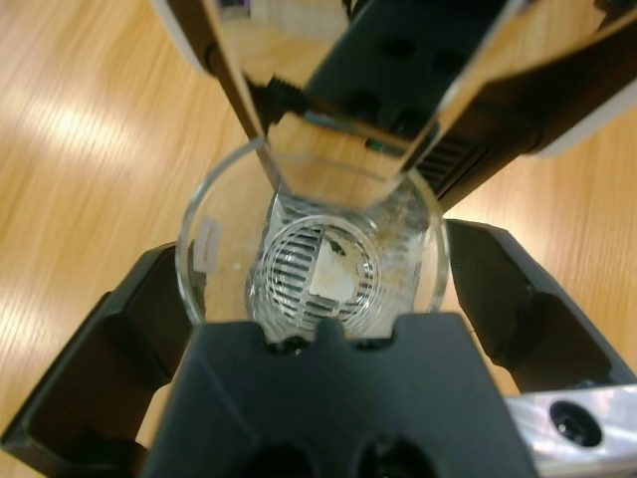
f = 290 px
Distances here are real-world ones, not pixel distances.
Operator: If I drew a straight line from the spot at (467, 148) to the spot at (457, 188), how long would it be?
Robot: ~2.4 cm
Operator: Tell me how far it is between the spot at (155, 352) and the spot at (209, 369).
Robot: ~3.8 cm
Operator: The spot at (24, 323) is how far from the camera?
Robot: ~18.1 cm
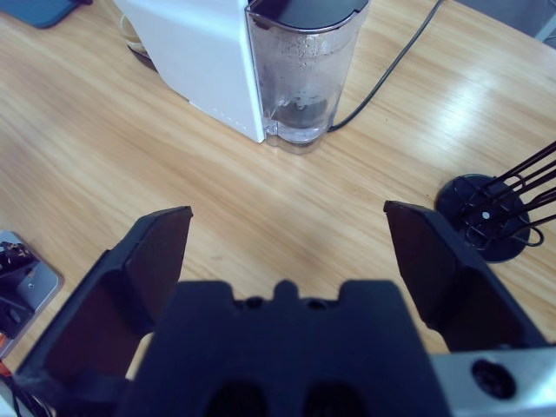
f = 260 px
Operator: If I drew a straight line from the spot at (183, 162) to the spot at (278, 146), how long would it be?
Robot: ~12.6 cm
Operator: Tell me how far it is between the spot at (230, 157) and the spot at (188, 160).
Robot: ~5.6 cm
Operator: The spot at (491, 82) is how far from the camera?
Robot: ~37.3 cm
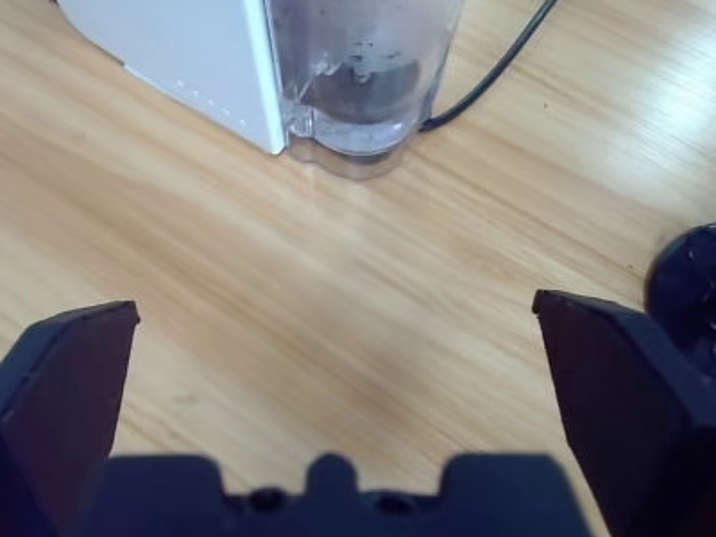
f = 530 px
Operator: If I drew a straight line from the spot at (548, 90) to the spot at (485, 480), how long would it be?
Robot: ~36.2 cm
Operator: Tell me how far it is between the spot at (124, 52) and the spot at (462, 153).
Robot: ~22.4 cm
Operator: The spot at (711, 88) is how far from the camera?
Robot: ~37.5 cm
